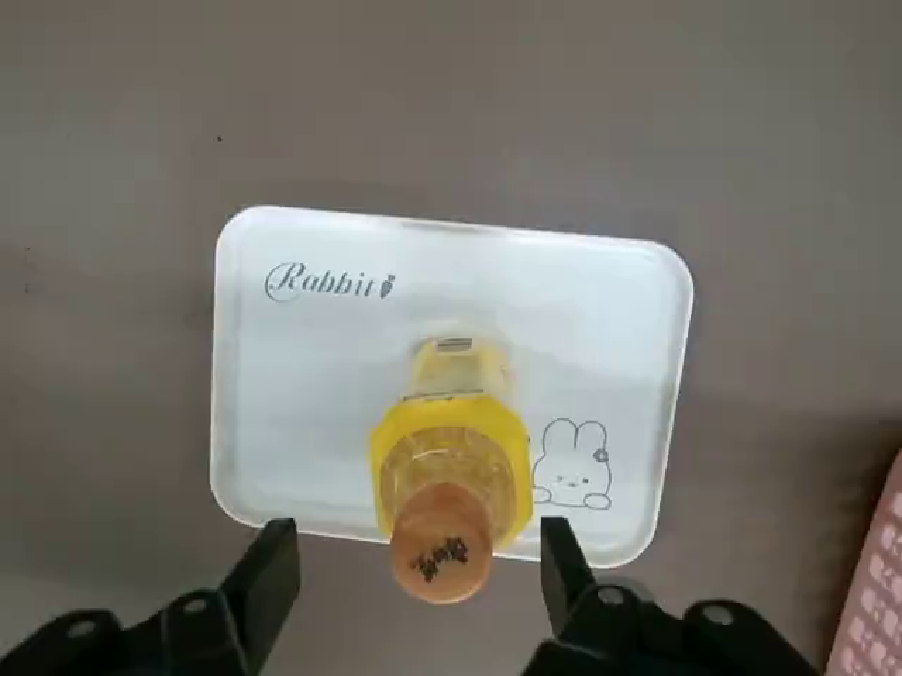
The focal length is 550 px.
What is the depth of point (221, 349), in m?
0.37
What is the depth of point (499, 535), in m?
0.18
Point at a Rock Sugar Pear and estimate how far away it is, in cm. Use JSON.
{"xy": [450, 472], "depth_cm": 17.2}
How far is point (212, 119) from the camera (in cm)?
34.9
